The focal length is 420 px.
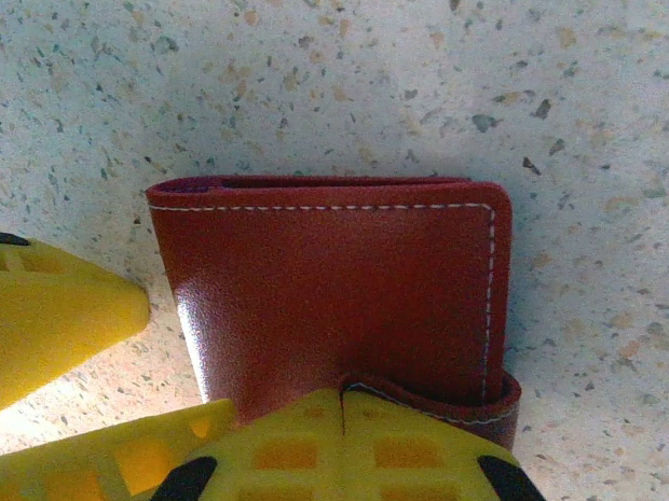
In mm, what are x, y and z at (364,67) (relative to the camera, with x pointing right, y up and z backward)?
(6, 35, -82)

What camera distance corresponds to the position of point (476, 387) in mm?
85

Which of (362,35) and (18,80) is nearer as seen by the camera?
(362,35)

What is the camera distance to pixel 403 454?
72mm

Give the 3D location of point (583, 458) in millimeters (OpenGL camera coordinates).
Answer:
(59, -49, -98)

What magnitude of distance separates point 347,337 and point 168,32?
7.7cm

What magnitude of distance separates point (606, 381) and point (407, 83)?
0.247ft

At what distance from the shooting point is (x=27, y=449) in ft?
0.222

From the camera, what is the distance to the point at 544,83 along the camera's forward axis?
0.072 m

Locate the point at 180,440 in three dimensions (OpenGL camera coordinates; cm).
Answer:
(-3.2, -4.0, -8.8)

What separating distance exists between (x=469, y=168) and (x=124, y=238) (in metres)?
0.098

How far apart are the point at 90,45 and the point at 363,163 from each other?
0.239 feet

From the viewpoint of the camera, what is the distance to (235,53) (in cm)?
9.0

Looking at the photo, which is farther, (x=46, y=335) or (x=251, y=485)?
(x=46, y=335)

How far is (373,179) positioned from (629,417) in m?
0.076

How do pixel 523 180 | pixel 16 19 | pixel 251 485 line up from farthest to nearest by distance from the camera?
pixel 16 19, pixel 523 180, pixel 251 485

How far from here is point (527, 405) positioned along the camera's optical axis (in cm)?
9.8

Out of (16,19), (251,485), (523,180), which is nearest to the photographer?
(251,485)

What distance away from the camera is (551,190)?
0.257 feet

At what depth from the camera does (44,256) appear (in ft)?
0.395

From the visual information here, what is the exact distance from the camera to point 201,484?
0.188 ft

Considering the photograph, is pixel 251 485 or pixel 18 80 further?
pixel 18 80

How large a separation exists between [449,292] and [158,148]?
0.079m
